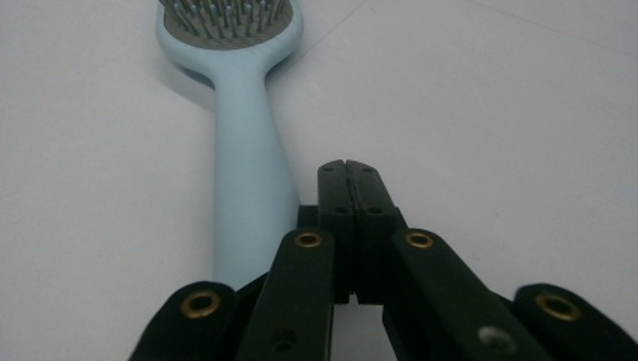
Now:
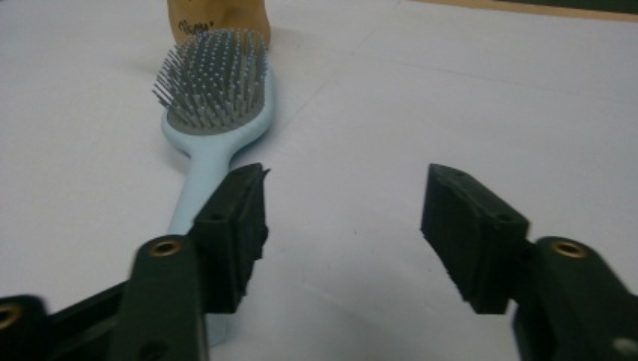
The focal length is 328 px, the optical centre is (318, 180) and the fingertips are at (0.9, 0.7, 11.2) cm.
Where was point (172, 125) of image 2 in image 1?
[170, 31]
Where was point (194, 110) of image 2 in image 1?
[197, 11]
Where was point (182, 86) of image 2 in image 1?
out of view
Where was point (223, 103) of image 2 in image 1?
[241, 5]
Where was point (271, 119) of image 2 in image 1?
[299, 36]
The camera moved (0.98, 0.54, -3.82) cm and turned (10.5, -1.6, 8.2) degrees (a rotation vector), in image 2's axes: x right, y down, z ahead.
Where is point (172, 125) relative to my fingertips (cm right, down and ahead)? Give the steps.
Match in image 1: (170, 31)
Lens distortion: small
Without the rotation = (170, 31) rotated by (-10.5, 1.6, -8.2) degrees = (175, 120)
Shift in y = 120 − 125 = -5 px, too small to triangulate
Depth by eye ≈ 19.5 cm
Right of the camera = (x − centre x) × depth / focal length = (172 − 318) × 19.5 / 328 = -8.7 cm
Down from the camera = (y − centre y) × depth / focal length = (125 − 180) × 19.5 / 328 = -3.3 cm
From the fingertips = (right, down, depth) − fingertips = (-8.7, -3.3, 19.5) − (0.9, 0.7, 11.2) = (-9.6, -4.0, 8.3) cm
Is that point where the fingertips would close? no
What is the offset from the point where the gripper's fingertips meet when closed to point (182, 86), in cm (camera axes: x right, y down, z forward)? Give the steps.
Match in image 1: out of view, so can't triangulate
Depth by eye ≈ 20.0 cm
Right of the camera = (x − centre x) × depth / focal length = (182 − 318) × 20.0 / 328 = -8.3 cm
Down from the camera = (y − centre y) × depth / focal length = (86 − 180) × 20.0 / 328 = -5.7 cm
From the fingertips = (right, down, depth) − fingertips = (-8.3, -5.7, 20.0) − (0.9, 0.7, 11.2) = (-9.2, -6.4, 8.8) cm
Is that point where the fingertips would close? no
